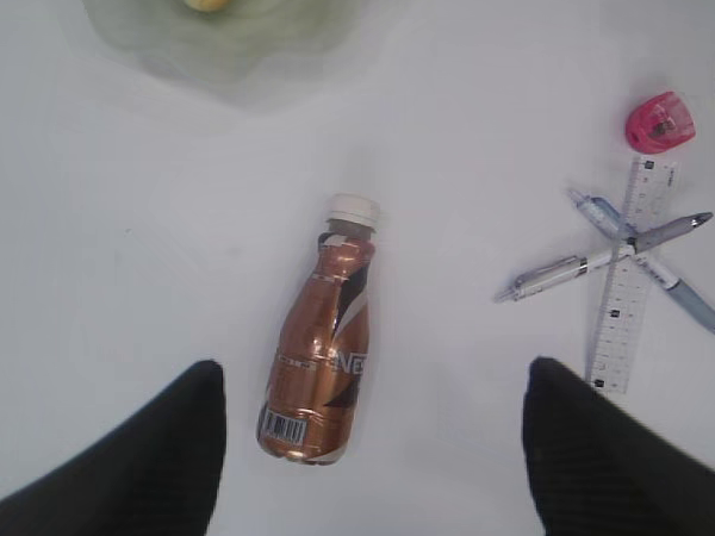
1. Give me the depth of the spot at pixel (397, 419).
16.0 in.
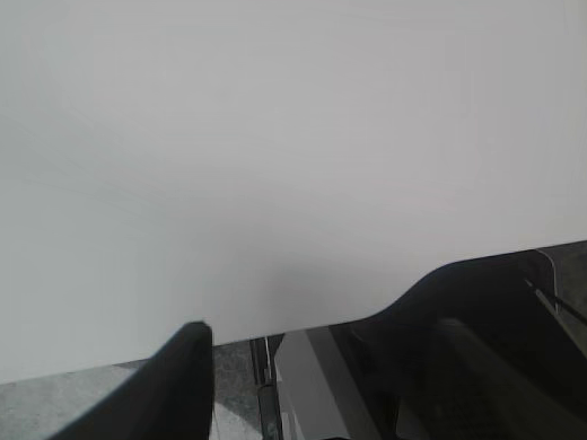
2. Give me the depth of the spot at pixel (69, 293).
11.9 in.
